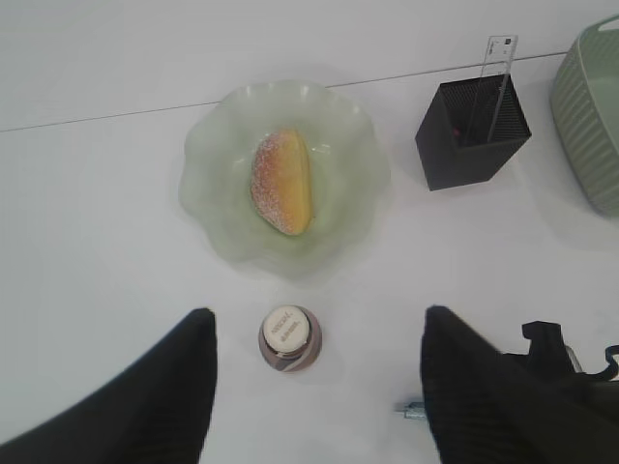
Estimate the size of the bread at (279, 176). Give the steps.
Physical size: about 10.7 cm
Edges: (276, 133), (284, 233)
Size in the image = sqrt((284 - 276)^2 + (233 - 133)^2) = 100 px
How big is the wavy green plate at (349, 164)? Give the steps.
Physical size: about 21.4 cm
Edges: (206, 231), (367, 114)
Size in the image = sqrt((367 - 206)^2 + (231 - 114)^2) = 199 px
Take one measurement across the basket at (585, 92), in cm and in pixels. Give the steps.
Physical size: about 17.4 cm
Edges: (584, 30), (584, 191)
Size in the image = 191 - 30 = 161 px
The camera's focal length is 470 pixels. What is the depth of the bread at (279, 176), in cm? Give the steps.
Depth = focal length * physical size / size in the image = 470 * 10.7 / 100 = 50.3 cm
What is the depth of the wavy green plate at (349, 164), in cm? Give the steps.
Depth = focal length * physical size / size in the image = 470 * 21.4 / 199 = 50.5 cm
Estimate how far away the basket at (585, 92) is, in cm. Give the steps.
Depth = focal length * physical size / size in the image = 470 * 17.4 / 161 = 50.8 cm
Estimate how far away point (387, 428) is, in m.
0.466
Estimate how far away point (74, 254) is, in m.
0.524
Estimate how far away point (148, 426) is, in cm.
7.5
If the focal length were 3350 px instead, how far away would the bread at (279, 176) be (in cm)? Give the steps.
Depth = focal length * physical size / size in the image = 3350 * 10.7 / 100 = 358.4 cm
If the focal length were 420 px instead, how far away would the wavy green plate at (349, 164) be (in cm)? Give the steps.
Depth = focal length * physical size / size in the image = 420 * 21.4 / 199 = 45.2 cm
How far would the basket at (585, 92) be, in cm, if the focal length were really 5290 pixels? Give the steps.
Depth = focal length * physical size / size in the image = 5290 * 17.4 / 161 = 571.7 cm
